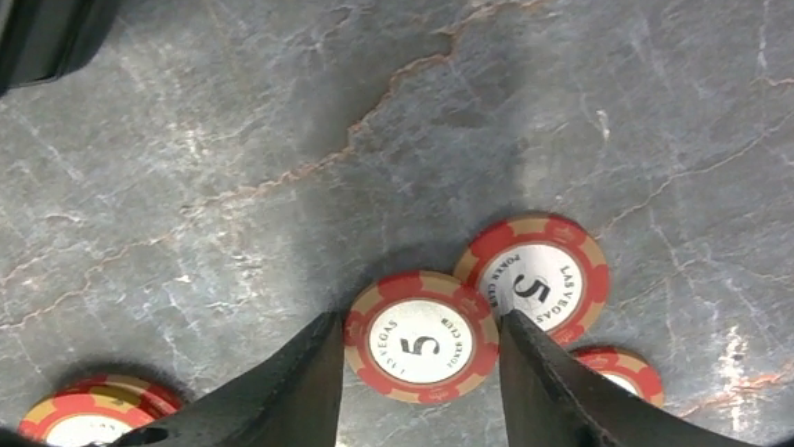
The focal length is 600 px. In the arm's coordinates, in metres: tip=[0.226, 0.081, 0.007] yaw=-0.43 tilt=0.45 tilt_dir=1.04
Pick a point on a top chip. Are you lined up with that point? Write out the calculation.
Top chip: pixel (533, 260)
Spot straight below the gripper: (419, 322)
Error right in the image ≈ 0.028 m
Error up in the image ≈ 0.016 m
Image right, in the arm's axes = (cos(yaw), sin(yaw)) = (cos(-0.43), sin(-0.43)) = (0.909, -0.417)
Image up, in the arm's axes = (-sin(yaw), cos(yaw)) = (0.417, 0.909)
Move = error right × image right + error up × image up = 0.028 × (0.909, -0.417) + 0.016 × (0.417, 0.909) = (0.032, 0.003) m
Target = tip + move = (0.226, 0.081) + (0.032, 0.003) = (0.258, 0.084) m
Length of the move = √(0.032² + 0.003²) = 0.032 m
Lined up (within 0.02 m)? 0.032 ≥ 0.02, so no
